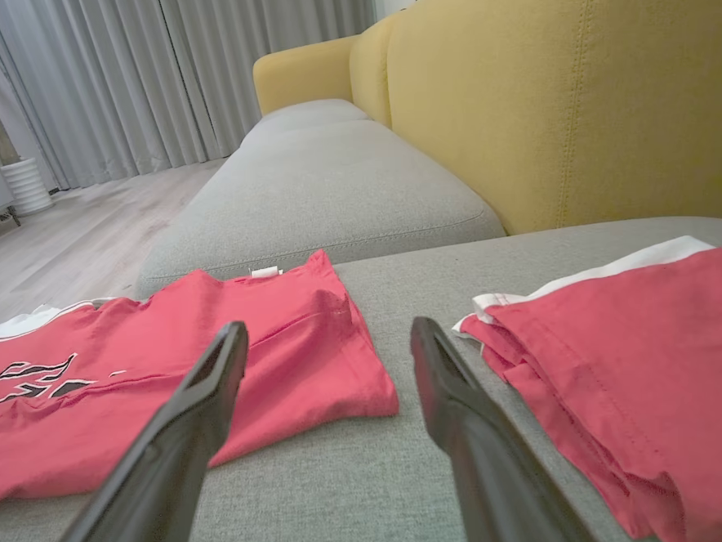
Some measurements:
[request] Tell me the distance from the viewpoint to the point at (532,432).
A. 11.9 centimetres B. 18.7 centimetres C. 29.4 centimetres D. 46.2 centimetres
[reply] B
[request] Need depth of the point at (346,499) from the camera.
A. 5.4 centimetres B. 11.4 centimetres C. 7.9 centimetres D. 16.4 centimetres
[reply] D
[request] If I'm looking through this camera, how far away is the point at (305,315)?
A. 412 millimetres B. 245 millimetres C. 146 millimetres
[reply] B
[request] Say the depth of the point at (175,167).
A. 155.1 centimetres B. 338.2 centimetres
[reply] B
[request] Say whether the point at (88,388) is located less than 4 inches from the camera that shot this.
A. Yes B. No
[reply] B
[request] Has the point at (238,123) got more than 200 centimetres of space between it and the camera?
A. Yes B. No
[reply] A
